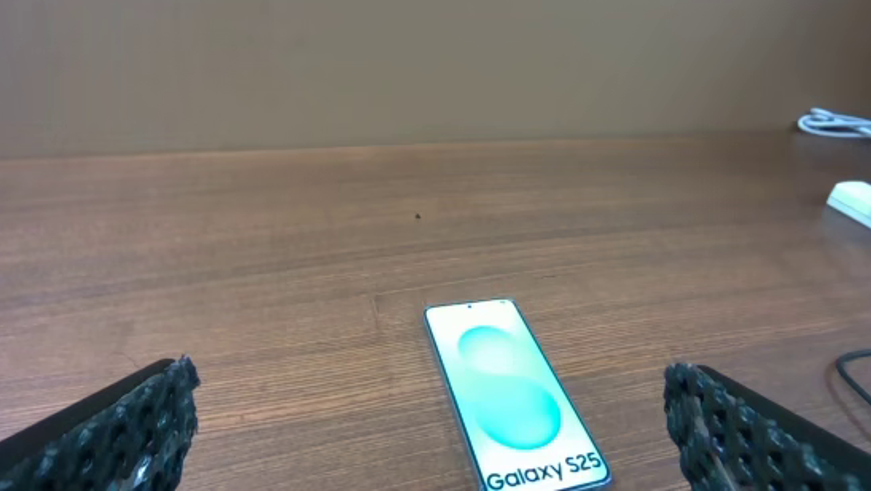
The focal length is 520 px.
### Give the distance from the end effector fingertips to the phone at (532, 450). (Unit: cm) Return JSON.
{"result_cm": 21.1}

